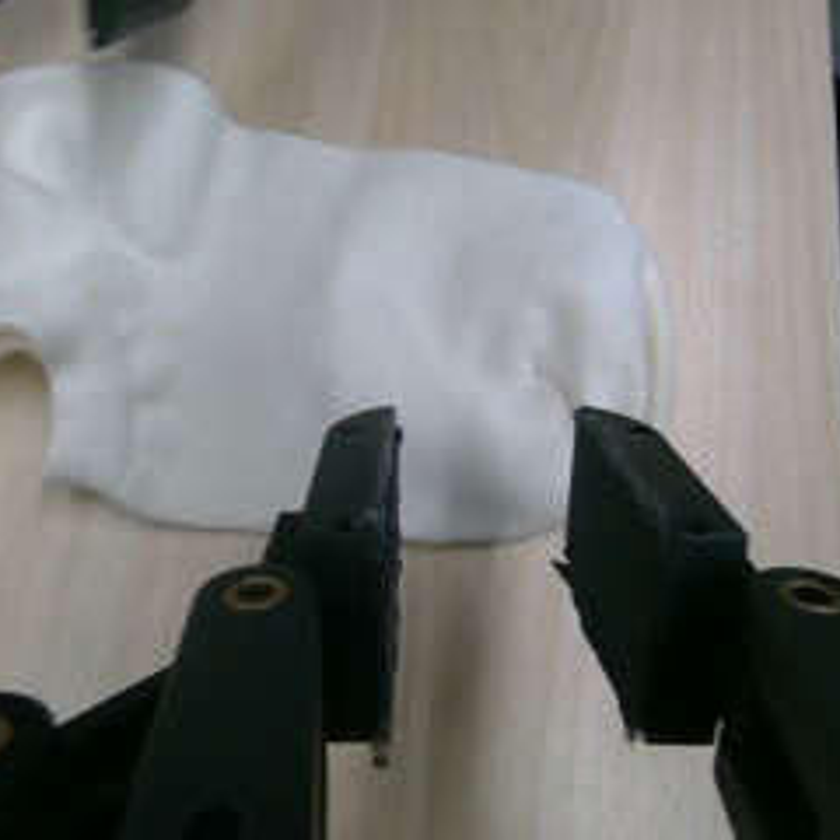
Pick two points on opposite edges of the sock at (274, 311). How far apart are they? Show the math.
Physical span ≈ 8.5 cm
Opposite edges: (215, 526), (321, 145)
Span in the image = sqrt((321 - 215)^2 + (526 - 145)^2) = 395 px
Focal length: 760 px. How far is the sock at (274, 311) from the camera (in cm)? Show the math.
Distance = focal length * physical span / span in the image = 760 * 8.5 / 395 = 16.4 cm
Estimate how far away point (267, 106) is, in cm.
16.8
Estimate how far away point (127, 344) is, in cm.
15.1
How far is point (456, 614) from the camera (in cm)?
14.2
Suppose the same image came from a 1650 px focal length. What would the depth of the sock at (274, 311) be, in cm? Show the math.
Distance = focal length * physical span / span in the image = 1650 * 8.5 / 395 = 35.5 cm
